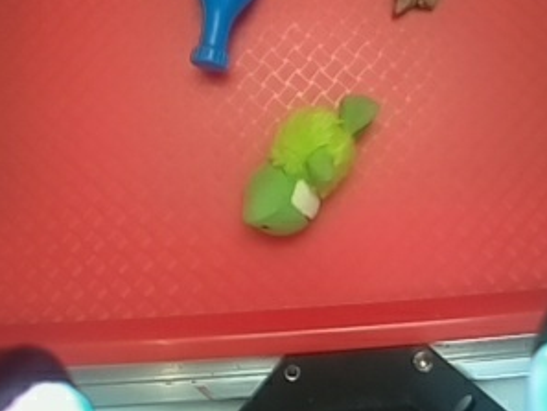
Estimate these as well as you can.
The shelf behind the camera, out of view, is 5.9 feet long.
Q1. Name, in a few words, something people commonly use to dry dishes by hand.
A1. A tea towel.

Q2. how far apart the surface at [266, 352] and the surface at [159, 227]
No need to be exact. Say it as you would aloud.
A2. Eight centimetres.

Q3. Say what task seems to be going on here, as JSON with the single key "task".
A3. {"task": "picking up small objects from a red surface"}

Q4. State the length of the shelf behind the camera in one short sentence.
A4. The shelf is 5.9 feet long.

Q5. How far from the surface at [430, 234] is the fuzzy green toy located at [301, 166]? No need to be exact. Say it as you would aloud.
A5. Seven centimetres.

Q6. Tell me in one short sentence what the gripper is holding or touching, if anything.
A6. The gripper doesn't appear to be holding or touching anything.

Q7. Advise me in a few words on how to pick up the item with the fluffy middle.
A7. Grasp gently around its middle.

